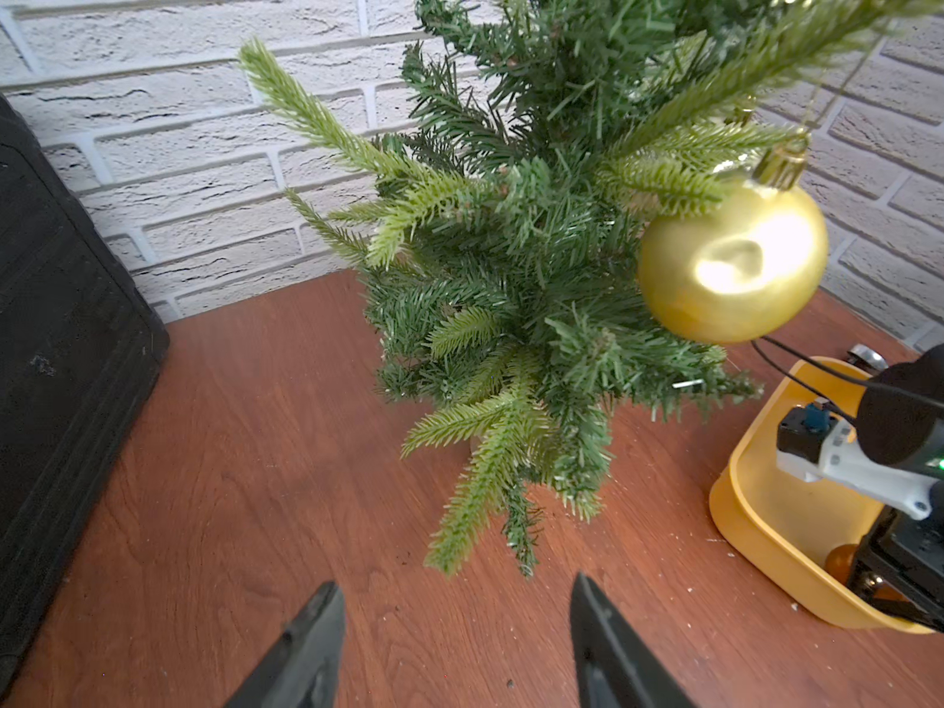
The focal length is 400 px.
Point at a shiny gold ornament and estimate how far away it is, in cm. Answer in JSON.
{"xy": [729, 271], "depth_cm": 12.1}
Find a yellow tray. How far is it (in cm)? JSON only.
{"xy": [780, 517], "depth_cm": 38.4}
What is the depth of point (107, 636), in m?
0.311
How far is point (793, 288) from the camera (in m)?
0.118
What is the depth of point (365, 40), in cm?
45.4
